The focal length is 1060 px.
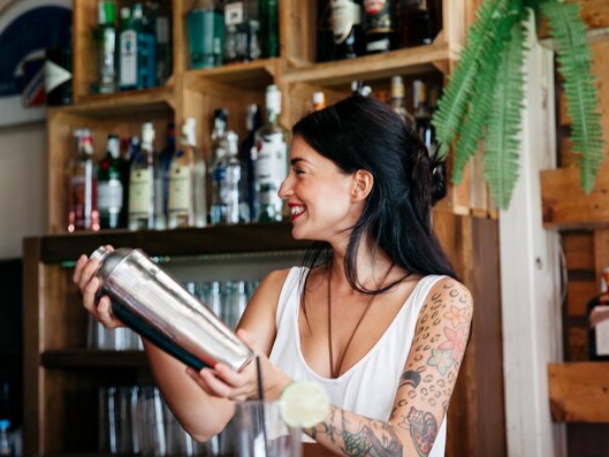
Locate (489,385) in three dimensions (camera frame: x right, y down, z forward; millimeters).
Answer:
(448, 378, 2561)

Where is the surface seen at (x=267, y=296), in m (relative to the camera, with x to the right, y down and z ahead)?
(-0.07, 0.13, 1.99)

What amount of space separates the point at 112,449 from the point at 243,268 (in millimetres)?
651

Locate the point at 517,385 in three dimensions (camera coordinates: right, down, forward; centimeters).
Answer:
(52, 38, 260)

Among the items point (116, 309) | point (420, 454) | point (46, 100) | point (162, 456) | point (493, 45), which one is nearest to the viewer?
point (116, 309)

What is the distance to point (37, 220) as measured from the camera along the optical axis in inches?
148

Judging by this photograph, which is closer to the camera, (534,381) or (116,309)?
(116,309)

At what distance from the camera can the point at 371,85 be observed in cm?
292

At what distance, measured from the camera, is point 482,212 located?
2658mm

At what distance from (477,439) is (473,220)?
0.52 m

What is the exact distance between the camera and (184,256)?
2.87 m

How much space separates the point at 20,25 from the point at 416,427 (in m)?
2.73

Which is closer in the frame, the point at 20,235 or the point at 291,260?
the point at 291,260

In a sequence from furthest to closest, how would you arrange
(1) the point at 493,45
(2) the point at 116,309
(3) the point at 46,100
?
(3) the point at 46,100, (1) the point at 493,45, (2) the point at 116,309

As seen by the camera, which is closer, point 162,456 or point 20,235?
point 162,456

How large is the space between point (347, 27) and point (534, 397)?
1058 mm

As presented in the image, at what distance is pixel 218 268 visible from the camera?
323 cm

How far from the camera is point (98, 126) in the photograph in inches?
136

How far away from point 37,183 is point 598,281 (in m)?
2.02

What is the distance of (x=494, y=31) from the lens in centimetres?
246

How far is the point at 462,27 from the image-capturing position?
260 centimetres

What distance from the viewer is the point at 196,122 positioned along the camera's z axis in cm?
306

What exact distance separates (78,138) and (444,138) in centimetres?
133
